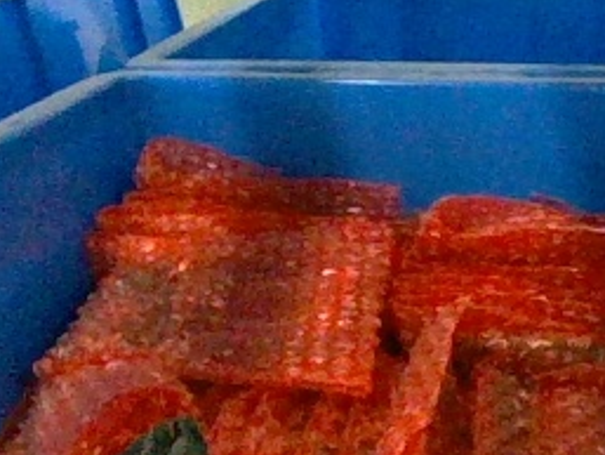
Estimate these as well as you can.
Question: Please report how much more distance separates the camera from the spot at pixel x=69, y=64 than from the spot at pixel x=577, y=338.
(A) 145.4 cm
(B) 76.9 cm
(C) 275.0 cm
(D) 40.7 cm
Answer: D

Question: The spot at pixel x=255, y=319 — depth?
(A) 40.8 cm
(B) 19.5 cm
Answer: A

Question: Can you tell how far the spot at pixel x=125, y=298 is from the camera?
(A) 44.6 cm
(B) 28.2 cm
Answer: A

Question: Now find how far the spot at pixel x=577, y=338 is from the spot at pixel x=464, y=326.
(A) 5.5 cm
(B) 11.2 cm
Answer: A

Question: For the spot at pixel x=3, y=12 and the spot at pixel x=464, y=326, whose distance to the camera is larger?
(A) the spot at pixel x=3, y=12
(B) the spot at pixel x=464, y=326
Answer: A

Question: Estimate the camera's range to the spot at pixel x=490, y=229.
(A) 42.4 cm
(B) 193.4 cm
(C) 19.9 cm
(D) 90.6 cm
Answer: A

